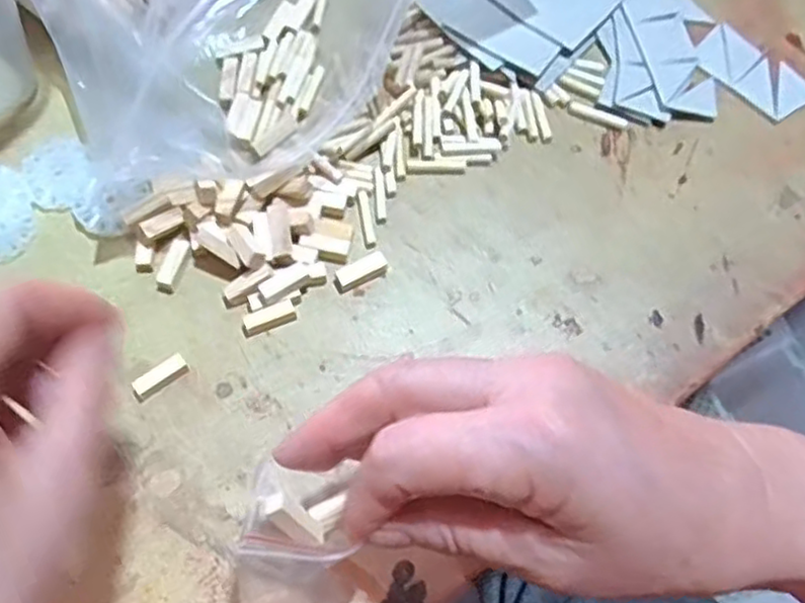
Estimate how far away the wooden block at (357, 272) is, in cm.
34.3
